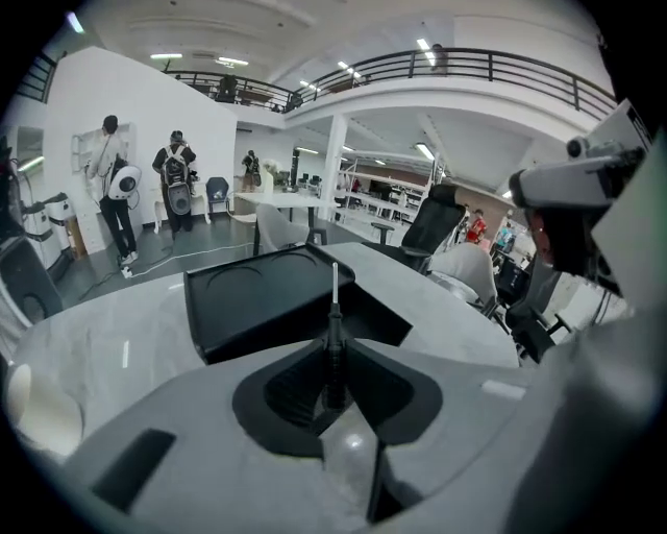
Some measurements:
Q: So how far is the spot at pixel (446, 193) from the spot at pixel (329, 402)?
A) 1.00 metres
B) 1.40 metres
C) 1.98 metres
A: B
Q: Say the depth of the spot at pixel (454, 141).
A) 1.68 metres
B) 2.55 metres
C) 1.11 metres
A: B
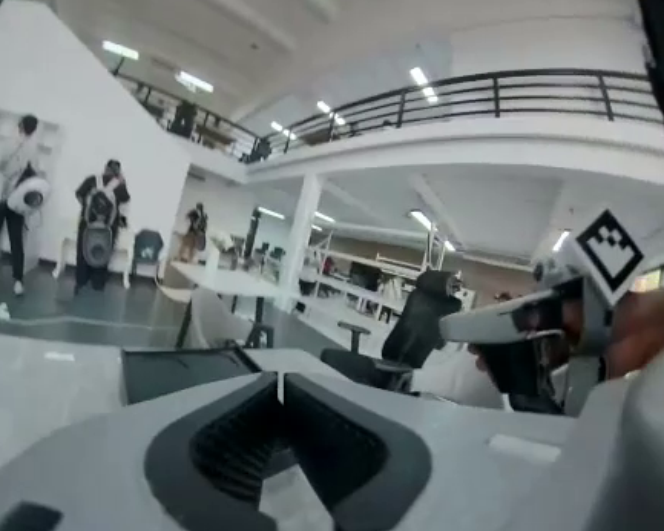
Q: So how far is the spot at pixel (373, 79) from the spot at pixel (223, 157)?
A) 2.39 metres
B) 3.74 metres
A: B
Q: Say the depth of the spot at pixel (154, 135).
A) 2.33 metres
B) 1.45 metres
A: A
